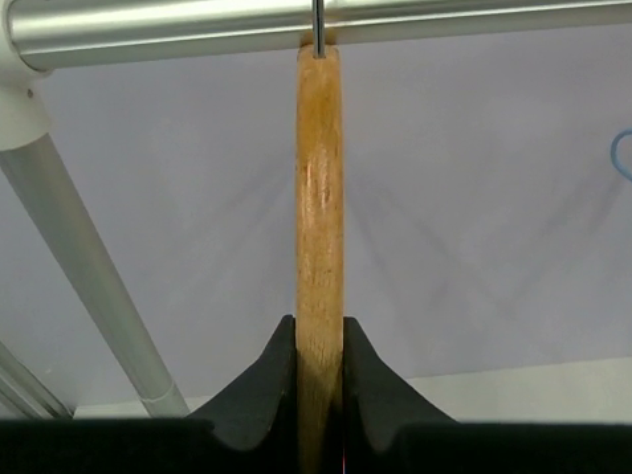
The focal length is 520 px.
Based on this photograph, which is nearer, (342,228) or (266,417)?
(266,417)

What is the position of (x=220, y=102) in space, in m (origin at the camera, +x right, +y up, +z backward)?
(-0.067, 0.094, -0.370)

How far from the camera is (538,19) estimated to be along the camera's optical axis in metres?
0.127

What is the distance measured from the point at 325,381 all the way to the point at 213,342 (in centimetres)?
47.2

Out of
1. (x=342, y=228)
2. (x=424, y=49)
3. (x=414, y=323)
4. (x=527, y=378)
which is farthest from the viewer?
(x=527, y=378)

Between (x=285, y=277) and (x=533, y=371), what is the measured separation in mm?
335

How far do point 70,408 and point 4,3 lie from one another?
623 millimetres

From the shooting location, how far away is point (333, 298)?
0.114 metres

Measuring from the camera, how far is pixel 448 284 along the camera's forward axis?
505mm

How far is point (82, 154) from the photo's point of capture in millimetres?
396

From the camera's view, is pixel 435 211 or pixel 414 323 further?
pixel 414 323

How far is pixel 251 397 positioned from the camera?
0.087 m

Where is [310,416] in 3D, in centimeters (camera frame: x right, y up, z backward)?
(-0.1, -3.8, -10.9)

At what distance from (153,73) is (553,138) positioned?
29.6 cm

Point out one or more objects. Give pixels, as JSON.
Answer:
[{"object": "hanger", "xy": [318, 207]}]

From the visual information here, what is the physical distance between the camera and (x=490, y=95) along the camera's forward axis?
36.9cm

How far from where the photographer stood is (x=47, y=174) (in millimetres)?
181

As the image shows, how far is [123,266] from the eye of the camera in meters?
0.479
